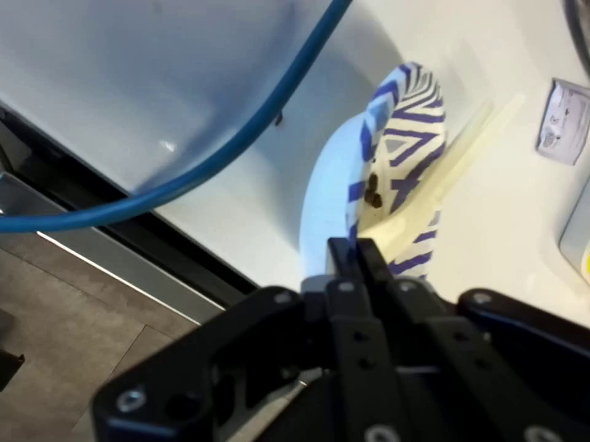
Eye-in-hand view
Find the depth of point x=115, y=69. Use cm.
18.7cm
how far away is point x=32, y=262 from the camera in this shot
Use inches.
39.3in
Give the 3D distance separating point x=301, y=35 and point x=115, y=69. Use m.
0.096m
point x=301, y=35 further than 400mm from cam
no
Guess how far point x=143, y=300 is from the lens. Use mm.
1171mm
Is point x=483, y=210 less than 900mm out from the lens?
yes
